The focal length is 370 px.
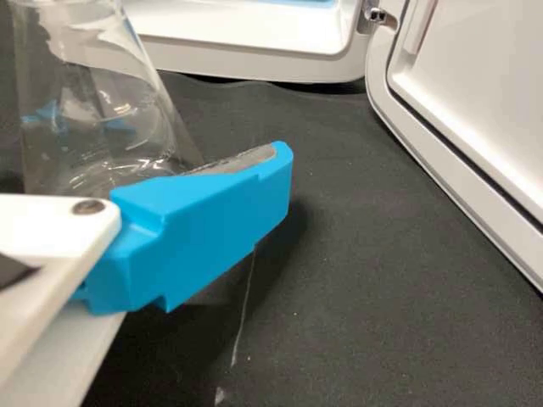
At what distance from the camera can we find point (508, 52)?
0.516ft

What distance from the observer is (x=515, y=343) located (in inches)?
5.77

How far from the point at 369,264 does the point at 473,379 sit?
0.057 meters

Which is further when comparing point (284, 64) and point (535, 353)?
point (284, 64)

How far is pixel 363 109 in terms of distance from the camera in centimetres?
26.5

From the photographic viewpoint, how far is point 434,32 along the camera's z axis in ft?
0.647

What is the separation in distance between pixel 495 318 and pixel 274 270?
0.306ft

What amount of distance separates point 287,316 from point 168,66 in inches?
8.49

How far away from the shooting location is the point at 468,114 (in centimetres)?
18.2

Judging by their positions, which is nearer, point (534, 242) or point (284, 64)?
point (534, 242)

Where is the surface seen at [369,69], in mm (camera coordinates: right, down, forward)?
(69, -92, 252)

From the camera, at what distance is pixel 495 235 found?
0.172 m

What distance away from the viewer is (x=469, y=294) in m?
0.161

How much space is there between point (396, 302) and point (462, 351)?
0.029m

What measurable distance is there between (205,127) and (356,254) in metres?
0.128

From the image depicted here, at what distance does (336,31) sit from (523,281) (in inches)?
8.48

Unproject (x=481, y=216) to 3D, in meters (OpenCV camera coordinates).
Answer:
(0.102, 0.006, 0.178)

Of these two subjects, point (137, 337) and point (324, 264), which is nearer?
point (137, 337)

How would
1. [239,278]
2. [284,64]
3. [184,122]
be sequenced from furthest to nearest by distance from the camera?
[284,64] > [184,122] > [239,278]

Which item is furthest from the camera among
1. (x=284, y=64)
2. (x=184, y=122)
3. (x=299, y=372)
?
(x=284, y=64)

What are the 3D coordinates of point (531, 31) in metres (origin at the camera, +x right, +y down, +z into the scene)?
(0.104, -0.068, 0.146)

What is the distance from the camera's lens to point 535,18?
0.472ft

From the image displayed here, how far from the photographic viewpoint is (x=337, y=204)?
19.5 centimetres
